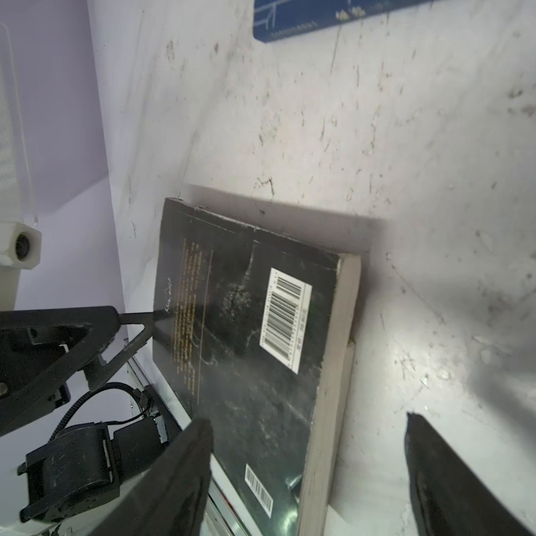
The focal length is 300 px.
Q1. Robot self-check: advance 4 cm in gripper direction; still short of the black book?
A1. yep

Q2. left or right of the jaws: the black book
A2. left

